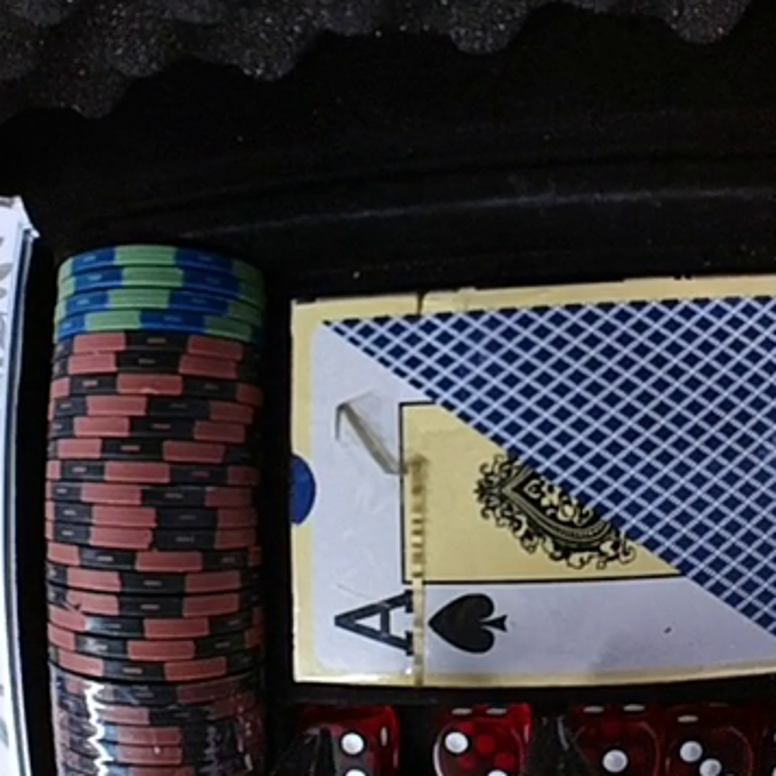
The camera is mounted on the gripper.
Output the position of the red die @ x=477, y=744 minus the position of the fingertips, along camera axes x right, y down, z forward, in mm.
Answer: (8, 9, 22)
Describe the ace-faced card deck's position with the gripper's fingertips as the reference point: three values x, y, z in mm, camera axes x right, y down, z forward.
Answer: (21, -37, 18)
